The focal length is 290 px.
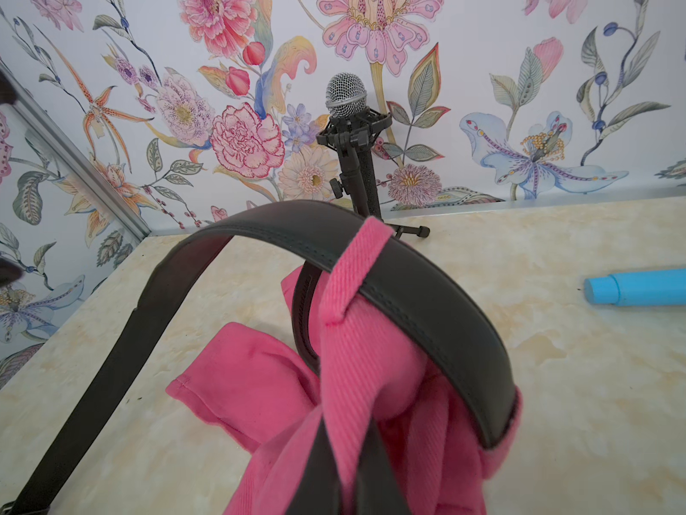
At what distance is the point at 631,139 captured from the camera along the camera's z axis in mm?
370

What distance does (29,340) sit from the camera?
604 mm

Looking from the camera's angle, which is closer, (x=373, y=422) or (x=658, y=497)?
(x=373, y=422)

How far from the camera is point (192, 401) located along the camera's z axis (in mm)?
358

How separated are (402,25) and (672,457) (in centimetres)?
46.1

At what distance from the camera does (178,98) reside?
49.0 cm

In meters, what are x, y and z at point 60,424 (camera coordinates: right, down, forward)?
(-0.398, 0.219, 0.417)

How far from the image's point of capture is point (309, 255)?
0.095m

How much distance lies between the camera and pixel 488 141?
0.412 meters

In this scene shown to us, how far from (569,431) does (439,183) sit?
343 millimetres

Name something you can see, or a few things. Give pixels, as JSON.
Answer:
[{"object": "belt", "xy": [410, 277]}]

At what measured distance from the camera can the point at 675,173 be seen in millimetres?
385

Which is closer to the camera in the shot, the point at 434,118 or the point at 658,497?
the point at 658,497

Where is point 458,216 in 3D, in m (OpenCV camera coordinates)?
(0.184, -0.061, 0.452)

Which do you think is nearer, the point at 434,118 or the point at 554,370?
the point at 554,370

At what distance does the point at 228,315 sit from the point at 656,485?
0.477 m

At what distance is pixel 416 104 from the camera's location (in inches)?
15.80

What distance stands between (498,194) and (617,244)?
16.5 cm
